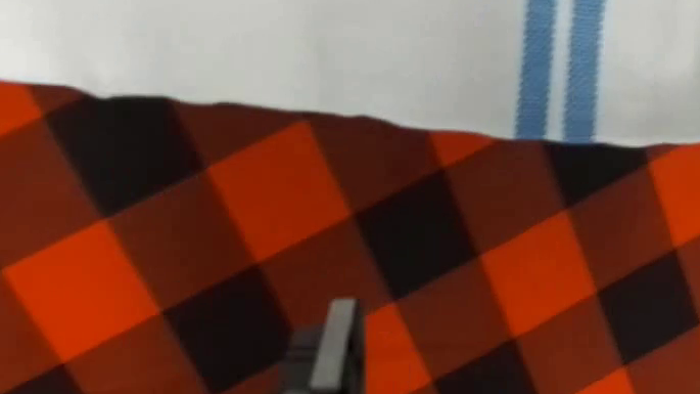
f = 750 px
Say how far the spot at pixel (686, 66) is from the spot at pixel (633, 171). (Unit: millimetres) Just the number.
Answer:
66
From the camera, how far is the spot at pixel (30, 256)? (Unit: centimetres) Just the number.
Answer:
27.8
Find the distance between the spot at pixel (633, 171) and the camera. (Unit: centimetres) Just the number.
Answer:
30.0
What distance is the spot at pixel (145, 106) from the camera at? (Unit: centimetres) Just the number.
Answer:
27.1
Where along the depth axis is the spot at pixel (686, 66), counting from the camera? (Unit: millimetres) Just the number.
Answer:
243
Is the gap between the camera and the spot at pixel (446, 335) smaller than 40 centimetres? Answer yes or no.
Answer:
Yes
